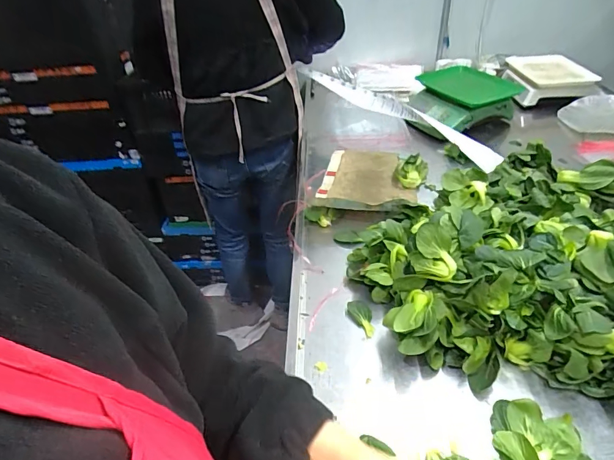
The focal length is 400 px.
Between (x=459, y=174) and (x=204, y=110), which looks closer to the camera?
(x=459, y=174)

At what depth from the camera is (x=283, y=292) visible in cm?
162.8

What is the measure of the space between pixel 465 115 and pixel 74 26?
116.5cm

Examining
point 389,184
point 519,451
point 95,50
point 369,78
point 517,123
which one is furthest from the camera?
point 369,78

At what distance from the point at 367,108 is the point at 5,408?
1398 millimetres

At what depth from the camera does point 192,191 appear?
1.549 metres

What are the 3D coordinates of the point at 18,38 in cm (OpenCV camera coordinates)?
(-84.1, -55.6, 116.9)

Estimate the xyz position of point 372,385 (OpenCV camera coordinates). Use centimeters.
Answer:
(10.2, 24.2, 62.7)

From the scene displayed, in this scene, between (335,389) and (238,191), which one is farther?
(238,191)

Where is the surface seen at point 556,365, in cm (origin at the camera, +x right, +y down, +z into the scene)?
(36.9, 20.0, 59.4)

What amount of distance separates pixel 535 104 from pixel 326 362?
1197mm

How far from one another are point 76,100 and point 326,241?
99.0 cm

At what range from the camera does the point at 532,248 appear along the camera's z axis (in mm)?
649

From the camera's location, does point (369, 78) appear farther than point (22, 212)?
Yes

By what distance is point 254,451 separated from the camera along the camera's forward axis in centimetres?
33.2

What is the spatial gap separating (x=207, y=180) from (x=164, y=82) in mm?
335

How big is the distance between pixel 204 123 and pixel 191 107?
5.5 cm

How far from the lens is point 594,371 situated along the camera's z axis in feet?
1.806

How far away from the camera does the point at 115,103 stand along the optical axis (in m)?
1.292

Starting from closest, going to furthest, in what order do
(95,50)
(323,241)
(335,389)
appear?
(335,389), (323,241), (95,50)

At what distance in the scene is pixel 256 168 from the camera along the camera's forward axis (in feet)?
4.043

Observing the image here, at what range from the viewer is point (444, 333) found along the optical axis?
63.6 cm

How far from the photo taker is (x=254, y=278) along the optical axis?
73.22 inches
